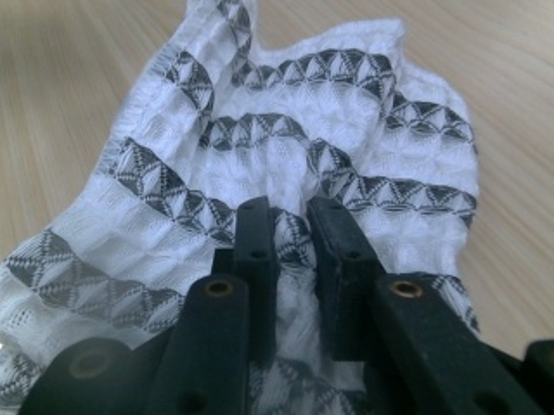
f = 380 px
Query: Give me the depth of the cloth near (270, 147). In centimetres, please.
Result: Estimated at 11.7 cm.
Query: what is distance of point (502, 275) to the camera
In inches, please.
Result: Estimated at 4.9 in.
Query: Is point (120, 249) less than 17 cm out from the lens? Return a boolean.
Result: True
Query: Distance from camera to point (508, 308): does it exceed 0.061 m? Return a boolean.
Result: True
